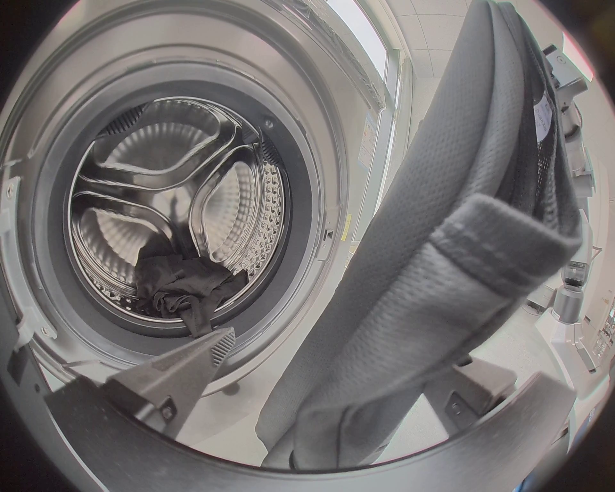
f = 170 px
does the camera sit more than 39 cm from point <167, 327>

No.

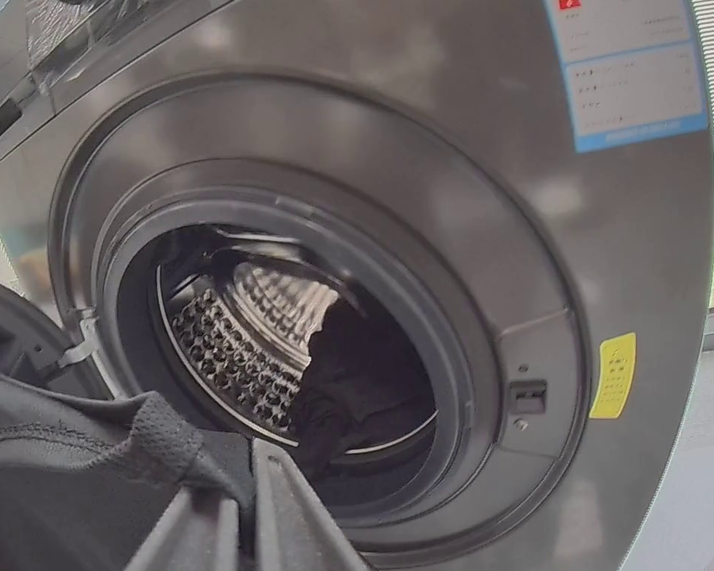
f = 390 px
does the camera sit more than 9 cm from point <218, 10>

Yes.

